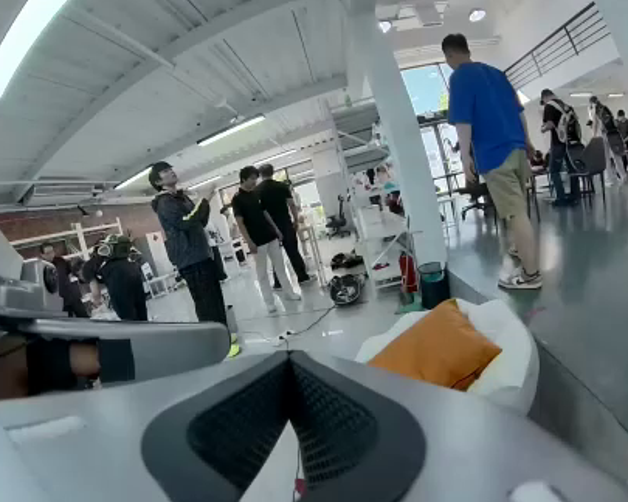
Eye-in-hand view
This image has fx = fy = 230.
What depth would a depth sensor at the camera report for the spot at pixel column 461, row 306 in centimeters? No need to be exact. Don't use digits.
ninety centimetres
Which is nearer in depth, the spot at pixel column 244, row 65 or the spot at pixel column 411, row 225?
the spot at pixel column 411, row 225
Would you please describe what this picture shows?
A wide-angle view of a bright, open indoor workspace where several people are standing around, with an orange cushion on a white seat near the camera and dark gripper jaws at the bottom edge.
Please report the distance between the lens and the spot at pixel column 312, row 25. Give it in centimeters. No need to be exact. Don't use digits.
one hundred eighty-four centimetres
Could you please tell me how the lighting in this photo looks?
Bright, with daylight and ceiling lights
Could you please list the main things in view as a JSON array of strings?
["people", "orange cushion", "white rounded seat", "white pillar", "chairs", "ceiling lights", "shelving", "railing", "black gripper jaws"]
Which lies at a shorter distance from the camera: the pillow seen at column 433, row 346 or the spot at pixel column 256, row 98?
the pillow seen at column 433, row 346
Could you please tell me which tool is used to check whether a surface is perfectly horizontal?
A spirit level
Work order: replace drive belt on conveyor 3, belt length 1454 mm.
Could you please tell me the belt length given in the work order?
1454 mm
